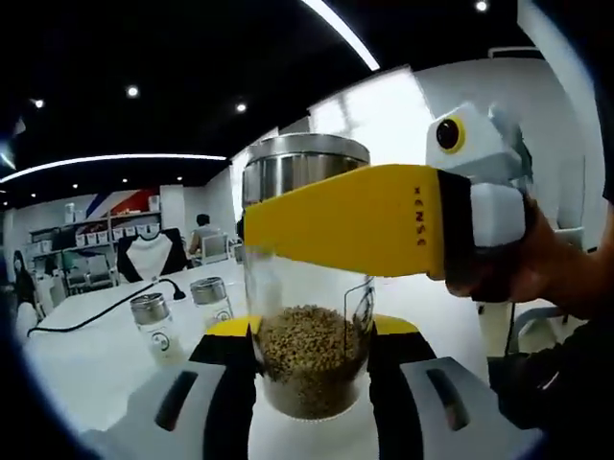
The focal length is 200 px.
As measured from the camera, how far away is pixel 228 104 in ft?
8.47

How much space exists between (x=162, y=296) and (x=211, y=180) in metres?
5.33

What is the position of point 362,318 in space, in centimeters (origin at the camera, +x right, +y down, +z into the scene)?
(2.1, 3.8, 7.7)

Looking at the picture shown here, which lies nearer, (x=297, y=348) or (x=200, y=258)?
(x=297, y=348)

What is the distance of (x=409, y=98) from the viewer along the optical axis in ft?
6.23

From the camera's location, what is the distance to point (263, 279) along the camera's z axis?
2.95 inches

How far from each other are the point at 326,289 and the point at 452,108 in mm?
2569

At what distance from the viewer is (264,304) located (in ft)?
0.25

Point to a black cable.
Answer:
[119, 303]

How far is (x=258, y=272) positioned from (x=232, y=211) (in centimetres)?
453.4

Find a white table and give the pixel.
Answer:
(105, 363)

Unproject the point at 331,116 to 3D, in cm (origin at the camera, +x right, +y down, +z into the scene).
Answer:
(26.4, -162.0, 258.5)

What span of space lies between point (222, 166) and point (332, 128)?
3.01 m

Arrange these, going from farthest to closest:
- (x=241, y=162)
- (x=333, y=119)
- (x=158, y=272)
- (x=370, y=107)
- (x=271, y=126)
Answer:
(x=241, y=162) → (x=271, y=126) → (x=333, y=119) → (x=370, y=107) → (x=158, y=272)

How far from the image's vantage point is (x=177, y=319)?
0.958 feet

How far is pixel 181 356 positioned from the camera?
14.8cm

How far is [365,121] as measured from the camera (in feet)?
7.60

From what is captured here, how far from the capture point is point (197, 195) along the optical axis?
480.8 cm

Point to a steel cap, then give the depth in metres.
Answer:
(305, 167), 0.065 metres

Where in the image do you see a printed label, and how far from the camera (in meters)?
(361, 305), 0.076 meters

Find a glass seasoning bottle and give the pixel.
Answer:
[311, 368]

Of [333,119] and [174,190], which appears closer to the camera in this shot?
[333,119]
